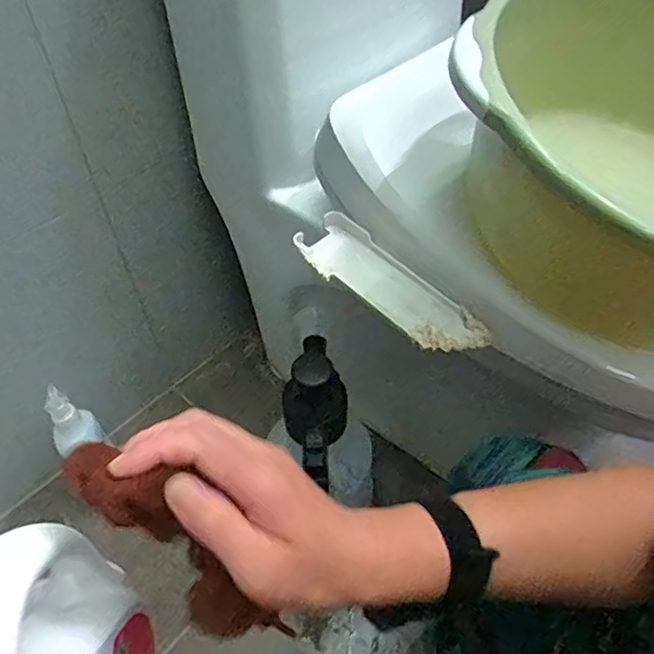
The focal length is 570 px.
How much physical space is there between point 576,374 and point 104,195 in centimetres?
56.2

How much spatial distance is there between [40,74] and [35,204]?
14.1 centimetres

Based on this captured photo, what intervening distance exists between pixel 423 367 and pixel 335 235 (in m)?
0.163

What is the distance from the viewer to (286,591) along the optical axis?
0.904ft

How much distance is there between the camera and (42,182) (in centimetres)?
62.9

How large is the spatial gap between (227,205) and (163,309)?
0.193 meters

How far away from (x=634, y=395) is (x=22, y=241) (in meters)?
0.642

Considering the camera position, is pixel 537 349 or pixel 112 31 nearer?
pixel 537 349

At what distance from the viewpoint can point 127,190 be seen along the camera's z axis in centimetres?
71.0

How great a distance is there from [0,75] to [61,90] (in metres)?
0.063

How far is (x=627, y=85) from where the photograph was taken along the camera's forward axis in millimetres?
415

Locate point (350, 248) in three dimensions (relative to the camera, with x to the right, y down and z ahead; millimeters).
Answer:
(22, -74, 538)

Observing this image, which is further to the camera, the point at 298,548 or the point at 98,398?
the point at 98,398

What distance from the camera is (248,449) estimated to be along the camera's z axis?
28.5cm

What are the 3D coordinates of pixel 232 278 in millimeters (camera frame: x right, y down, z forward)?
(-140, -71, 850)

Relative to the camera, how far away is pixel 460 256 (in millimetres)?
497

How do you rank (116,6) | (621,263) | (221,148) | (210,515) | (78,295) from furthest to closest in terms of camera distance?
(78,295) > (221,148) > (116,6) > (621,263) > (210,515)

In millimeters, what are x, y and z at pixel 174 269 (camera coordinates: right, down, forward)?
(-217, -82, 816)

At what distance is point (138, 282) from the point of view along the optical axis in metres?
0.798

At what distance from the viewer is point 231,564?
27.1cm

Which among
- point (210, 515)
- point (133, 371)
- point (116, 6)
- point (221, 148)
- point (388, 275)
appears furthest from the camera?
point (133, 371)

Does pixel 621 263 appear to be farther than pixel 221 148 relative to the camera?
No

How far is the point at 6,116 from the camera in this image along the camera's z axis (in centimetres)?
56.3
